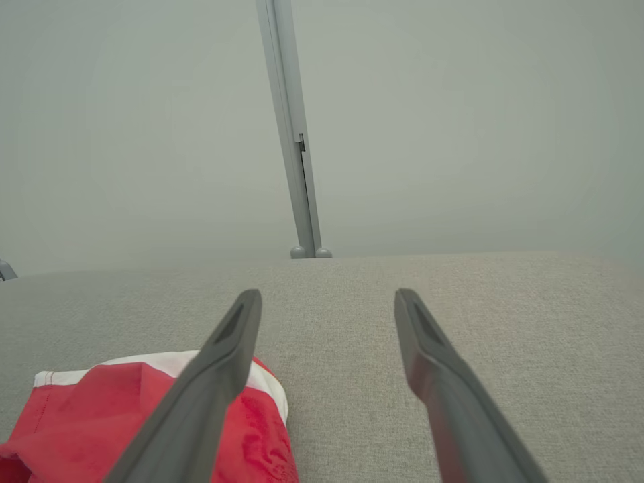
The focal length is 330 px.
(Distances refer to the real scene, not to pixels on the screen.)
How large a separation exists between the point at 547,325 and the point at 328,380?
22.0cm

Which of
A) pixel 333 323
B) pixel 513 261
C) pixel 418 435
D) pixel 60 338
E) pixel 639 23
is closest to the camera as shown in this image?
pixel 418 435

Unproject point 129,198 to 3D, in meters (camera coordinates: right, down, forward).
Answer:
(-0.494, -0.110, 0.852)

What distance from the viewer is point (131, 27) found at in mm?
676

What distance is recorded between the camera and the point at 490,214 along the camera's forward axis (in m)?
0.697

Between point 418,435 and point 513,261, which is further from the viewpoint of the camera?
point 513,261

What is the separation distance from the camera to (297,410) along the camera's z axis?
0.250 meters

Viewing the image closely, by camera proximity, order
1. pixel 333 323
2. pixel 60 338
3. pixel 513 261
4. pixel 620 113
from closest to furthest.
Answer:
pixel 333 323 → pixel 60 338 → pixel 513 261 → pixel 620 113

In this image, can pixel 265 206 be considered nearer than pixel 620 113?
No

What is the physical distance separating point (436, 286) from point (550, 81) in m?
0.455

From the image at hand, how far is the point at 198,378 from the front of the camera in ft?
0.234

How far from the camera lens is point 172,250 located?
0.904 meters

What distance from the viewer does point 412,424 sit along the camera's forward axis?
0.231 meters

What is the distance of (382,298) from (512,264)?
19.0 cm

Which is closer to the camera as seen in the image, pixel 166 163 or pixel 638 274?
pixel 638 274

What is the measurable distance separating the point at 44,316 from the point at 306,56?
1.964 feet

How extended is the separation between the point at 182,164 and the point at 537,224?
0.795 meters

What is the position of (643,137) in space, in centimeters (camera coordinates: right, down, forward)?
(57.2, -18.5, 58.2)

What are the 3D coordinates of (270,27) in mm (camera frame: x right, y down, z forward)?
(-96, -397, 640)

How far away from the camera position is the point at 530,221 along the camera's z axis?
2.253 feet

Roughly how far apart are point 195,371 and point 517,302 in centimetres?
36.8

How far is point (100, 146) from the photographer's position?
80.0 centimetres

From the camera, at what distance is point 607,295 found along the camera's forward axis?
34.9 cm
